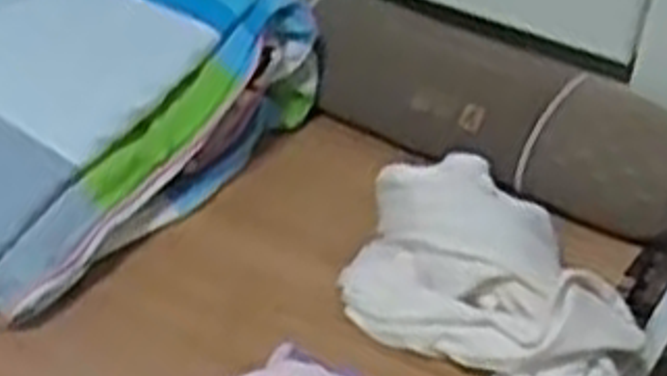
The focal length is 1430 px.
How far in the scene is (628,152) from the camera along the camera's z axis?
1.116 m

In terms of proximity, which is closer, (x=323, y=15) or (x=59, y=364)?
(x=59, y=364)

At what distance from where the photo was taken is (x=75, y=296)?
1.002 m

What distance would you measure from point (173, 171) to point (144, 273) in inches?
4.19

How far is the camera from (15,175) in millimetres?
1012

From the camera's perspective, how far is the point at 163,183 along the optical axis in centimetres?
108.1

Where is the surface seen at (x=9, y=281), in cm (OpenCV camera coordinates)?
(-23.0, 6.6, 100.5)

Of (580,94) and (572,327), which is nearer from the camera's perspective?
(572,327)

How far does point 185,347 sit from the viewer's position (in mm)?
988

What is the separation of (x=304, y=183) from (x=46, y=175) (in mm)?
209

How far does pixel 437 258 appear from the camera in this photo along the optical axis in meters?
1.005

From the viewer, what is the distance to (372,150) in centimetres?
117.6

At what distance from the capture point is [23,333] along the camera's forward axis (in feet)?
3.204

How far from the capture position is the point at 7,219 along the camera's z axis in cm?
101.0

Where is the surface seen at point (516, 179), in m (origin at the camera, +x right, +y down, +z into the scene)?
(0.148, -0.007, 1.166)

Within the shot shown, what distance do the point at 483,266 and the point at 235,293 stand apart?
17.6 cm

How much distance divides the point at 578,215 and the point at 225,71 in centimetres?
30.9

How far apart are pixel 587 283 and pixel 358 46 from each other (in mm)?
279

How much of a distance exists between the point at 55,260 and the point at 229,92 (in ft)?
0.638

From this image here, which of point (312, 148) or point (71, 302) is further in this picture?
point (312, 148)

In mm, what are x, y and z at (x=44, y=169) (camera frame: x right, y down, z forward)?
(-206, -13, 1011)
